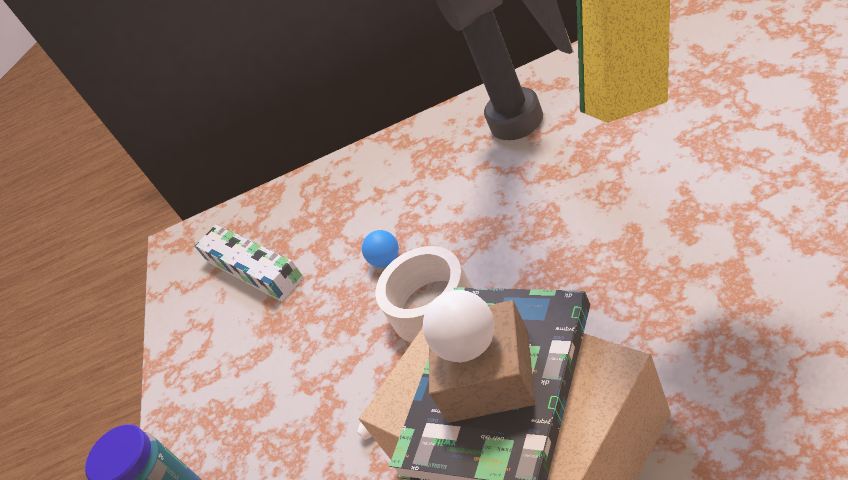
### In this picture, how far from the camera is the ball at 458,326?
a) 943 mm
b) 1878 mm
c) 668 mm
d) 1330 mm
c) 668 mm

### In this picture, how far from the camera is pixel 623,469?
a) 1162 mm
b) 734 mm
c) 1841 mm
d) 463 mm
b) 734 mm

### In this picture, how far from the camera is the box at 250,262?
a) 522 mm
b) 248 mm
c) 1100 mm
c) 1100 mm

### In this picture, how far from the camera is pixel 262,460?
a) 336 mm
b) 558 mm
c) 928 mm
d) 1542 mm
c) 928 mm

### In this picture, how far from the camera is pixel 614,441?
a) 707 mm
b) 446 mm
a) 707 mm

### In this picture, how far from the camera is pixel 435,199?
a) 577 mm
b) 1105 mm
b) 1105 mm

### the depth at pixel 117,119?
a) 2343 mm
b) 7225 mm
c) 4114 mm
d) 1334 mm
d) 1334 mm

